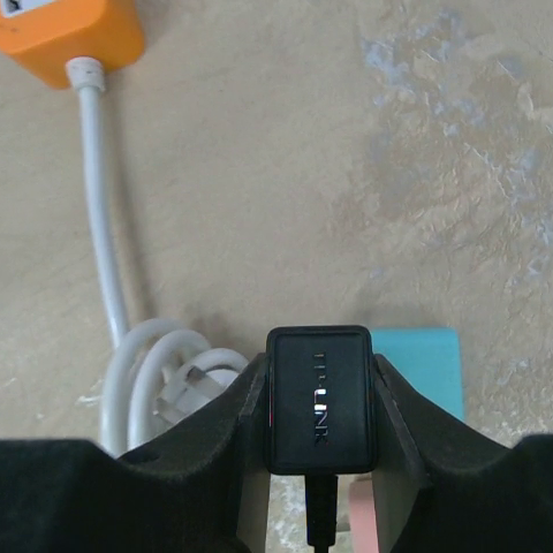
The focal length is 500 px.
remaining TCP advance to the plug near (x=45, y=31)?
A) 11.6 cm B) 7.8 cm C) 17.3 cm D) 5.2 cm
A

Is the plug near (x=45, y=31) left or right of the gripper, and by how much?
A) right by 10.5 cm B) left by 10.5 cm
B

